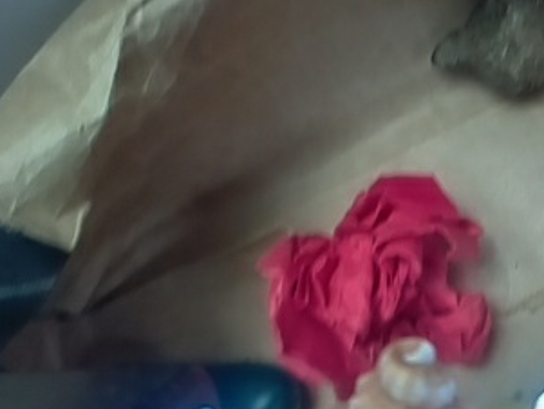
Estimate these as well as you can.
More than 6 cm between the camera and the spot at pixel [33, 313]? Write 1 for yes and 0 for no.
1
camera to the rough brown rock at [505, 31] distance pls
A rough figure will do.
The camera is 16 cm from the rough brown rock at [505, 31].
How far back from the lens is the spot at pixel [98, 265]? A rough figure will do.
Estimated at 21 cm.
